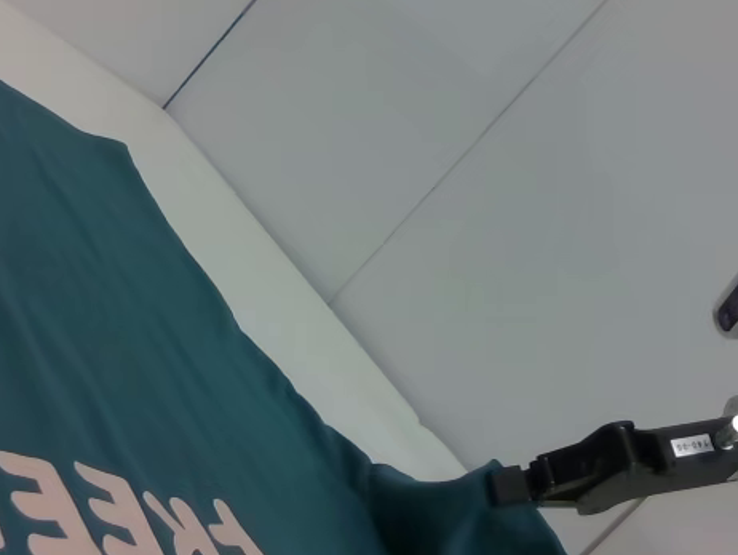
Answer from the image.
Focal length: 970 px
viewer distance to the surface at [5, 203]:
567 mm
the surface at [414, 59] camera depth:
1111 mm
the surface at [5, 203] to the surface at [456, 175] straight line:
581 mm
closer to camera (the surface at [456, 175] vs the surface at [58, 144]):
The surface at [58, 144]
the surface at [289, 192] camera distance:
1149 mm
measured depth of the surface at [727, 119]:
940 mm
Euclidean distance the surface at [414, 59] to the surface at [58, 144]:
492 mm
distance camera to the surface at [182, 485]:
457 mm
